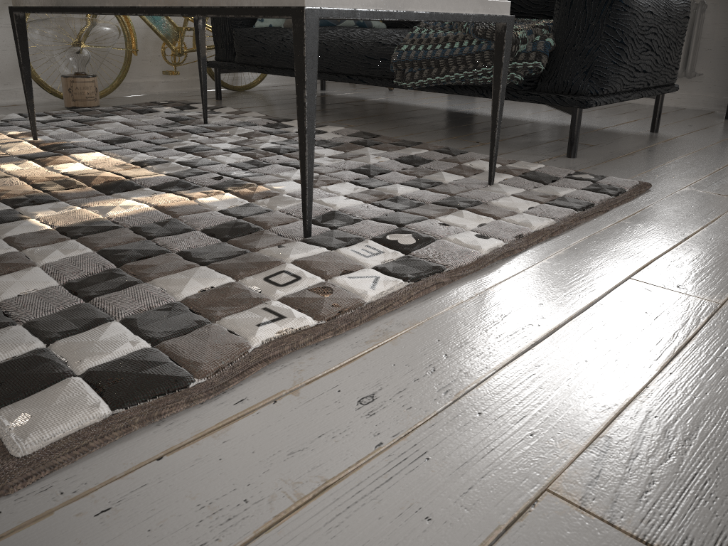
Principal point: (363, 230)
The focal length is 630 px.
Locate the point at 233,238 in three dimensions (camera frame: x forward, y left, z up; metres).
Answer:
(1.28, 0.27, -0.02)

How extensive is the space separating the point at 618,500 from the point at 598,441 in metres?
0.09

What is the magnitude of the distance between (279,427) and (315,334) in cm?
19

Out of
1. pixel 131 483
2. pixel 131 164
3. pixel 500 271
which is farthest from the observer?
pixel 131 164

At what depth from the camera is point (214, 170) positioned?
1825 millimetres

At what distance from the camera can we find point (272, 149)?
2.15 metres

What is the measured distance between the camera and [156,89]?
12.6ft

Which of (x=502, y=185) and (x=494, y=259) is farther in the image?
(x=502, y=185)

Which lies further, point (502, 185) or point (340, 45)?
point (340, 45)

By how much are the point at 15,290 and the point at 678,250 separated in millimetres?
1259

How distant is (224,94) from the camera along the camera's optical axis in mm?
3867

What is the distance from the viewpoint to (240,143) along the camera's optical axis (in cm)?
229

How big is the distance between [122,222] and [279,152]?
2.73ft

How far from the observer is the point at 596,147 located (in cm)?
243

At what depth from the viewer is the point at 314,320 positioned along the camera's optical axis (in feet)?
3.04

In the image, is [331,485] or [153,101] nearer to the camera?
[331,485]

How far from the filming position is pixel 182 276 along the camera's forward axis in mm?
1063

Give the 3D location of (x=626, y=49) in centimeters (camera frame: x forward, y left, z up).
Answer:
(215, -90, 62)

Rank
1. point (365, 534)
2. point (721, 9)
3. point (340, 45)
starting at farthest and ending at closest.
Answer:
point (721, 9), point (340, 45), point (365, 534)

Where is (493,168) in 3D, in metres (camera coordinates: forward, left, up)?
(1.75, -0.36, 0.17)

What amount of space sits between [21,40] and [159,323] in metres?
1.64

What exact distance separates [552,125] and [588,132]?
218 mm

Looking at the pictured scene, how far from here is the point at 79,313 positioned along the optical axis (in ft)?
3.05
